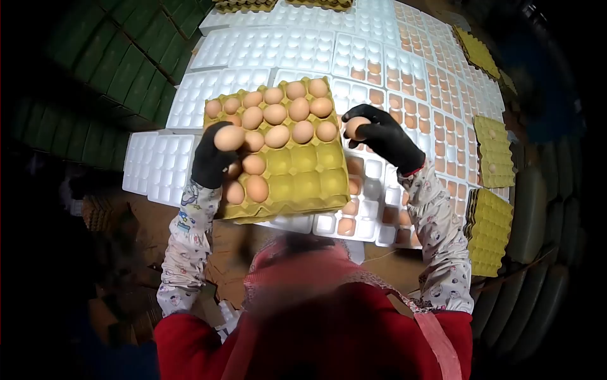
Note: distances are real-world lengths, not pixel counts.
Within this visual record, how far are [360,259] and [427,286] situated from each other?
258 mm

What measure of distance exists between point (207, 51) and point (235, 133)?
0.63 meters

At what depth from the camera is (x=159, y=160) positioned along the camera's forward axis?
56.1 cm

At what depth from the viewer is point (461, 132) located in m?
0.54

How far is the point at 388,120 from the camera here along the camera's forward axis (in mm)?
266

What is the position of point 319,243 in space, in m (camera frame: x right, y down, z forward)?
(0.056, 0.150, 0.481)

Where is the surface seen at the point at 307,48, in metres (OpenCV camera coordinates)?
(0.034, -0.491, 0.581)

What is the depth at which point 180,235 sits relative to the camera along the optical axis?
0.876ft

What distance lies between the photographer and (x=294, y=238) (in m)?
0.53

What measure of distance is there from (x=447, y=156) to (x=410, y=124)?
0.575ft

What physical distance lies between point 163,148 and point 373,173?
70.1cm

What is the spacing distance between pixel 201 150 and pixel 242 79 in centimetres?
42.8

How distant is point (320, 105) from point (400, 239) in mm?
459

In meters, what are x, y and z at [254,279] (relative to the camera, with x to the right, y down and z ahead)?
(-0.062, 0.139, 0.254)

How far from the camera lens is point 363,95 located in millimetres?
555

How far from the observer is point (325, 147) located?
38.1 centimetres

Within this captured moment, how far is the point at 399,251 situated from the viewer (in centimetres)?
135.2

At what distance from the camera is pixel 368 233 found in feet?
1.74
